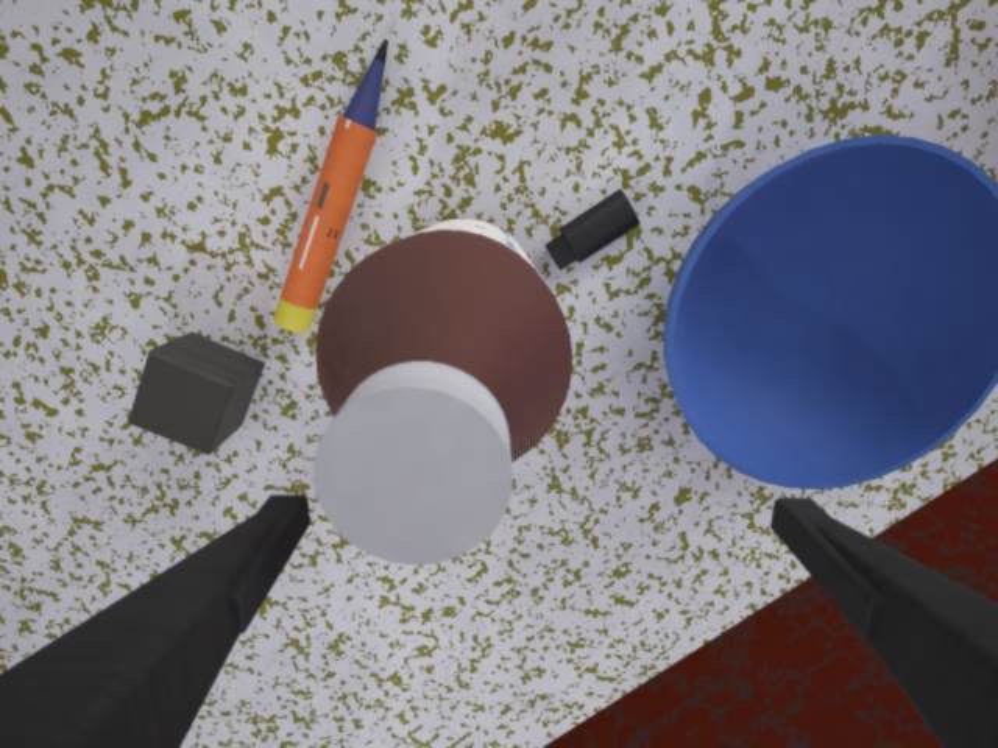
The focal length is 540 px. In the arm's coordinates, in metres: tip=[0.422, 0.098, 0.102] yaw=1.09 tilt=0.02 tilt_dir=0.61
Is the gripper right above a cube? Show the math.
Cube: at (195, 391)
Where the gripper would land: (512, 341)
Gap right in the image ≈ -0.146 m
Gap up in the image ≈ -0.015 m
Image right, in the arm's axes = (cos(yaw), sin(yaw)) = (cos(1.09), sin(1.09)) = (0.462, 0.887)
Image up, in the arm's axes = (-sin(yaw), cos(yaw)) = (-0.887, 0.462)
Move = gap right × image right + gap up × image up = -0.146 × (0.462, 0.887) + (-0.015) × (-0.887, 0.462) = (-0.054, -0.136) m
Goal = tip + move = (0.422, 0.098) + (-0.054, -0.136) = (0.368, -0.038) m
Distance to move = √((-0.054)² + (-0.136)²) = 0.146 m
Lined up (within 0.02 m)? 0.146 ≥ 0.02, so no
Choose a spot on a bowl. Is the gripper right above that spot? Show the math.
Bowl: at (839, 314)
Where the gripper would land: (512, 341)
Gap right in the image ≈ 0.167 m
Gap up in the image ≈ 0.016 m
Image right, in the arm's axes = (cos(yaw), sin(yaw)) = (cos(1.09), sin(1.09)) = (0.462, 0.887)
Image up, in the arm's axes = (-sin(yaw), cos(yaw)) = (-0.887, 0.462)
Move = gap right × image right + gap up × image up = 0.167 × (0.462, 0.887) + 0.016 × (-0.887, 0.462) = (0.063, 0.156) m
Goal = tip + move = (0.422, 0.098) + (0.063, 0.156) = (0.485, 0.254) m
Distance to move = √(0.063² + 0.156²) = 0.168 m
Lined up (within 0.02 m)? 0.168 ≥ 0.02, so no
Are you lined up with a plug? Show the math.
Plug: at (593, 229)
Where the gripper would land: (512, 341)
Gap right in the image ≈ 0.037 m
Gap up in the image ≈ 0.057 m
Image right, in the arm's axes = (cos(yaw), sin(yaw)) = (cos(1.09), sin(1.09)) = (0.462, 0.887)
Image up, in the arm's axes = (-sin(yaw), cos(yaw)) = (-0.887, 0.462)
Move = gap right × image right + gap up × image up = 0.037 × (0.462, 0.887) + 0.057 × (-0.887, 0.462) = (-0.033, 0.059) m
Goal = tip + move = (0.422, 0.098) + (-0.033, 0.059) = (0.389, 0.157) m
Distance to move = √((-0.033)² + 0.059²) = 0.068 m
Lined up (within 0.02 m)? 0.068 ≥ 0.02, so no
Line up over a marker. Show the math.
Marker: at (332, 201)
Where the gripper would land: (512, 341)
Gap right in the image ≈ -0.083 m
Gap up in the image ≈ 0.068 m
Image right, in the arm's axes = (cos(yaw), sin(yaw)) = (cos(1.09), sin(1.09)) = (0.462, 0.887)
Image up, in the arm's axes = (-sin(yaw), cos(yaw)) = (-0.887, 0.462)
Move = gap right × image right + gap up × image up = -0.083 × (0.462, 0.887) + 0.068 × (-0.887, 0.462) = (-0.099, -0.042) m
Goal = tip + move = (0.422, 0.098) + (-0.099, -0.042) = (0.323, 0.056) m
Distance to move = √((-0.099)² + (-0.042)²) = 0.108 m
Lined up already (within 0.02 m)? 0.108 ≥ 0.02, so no
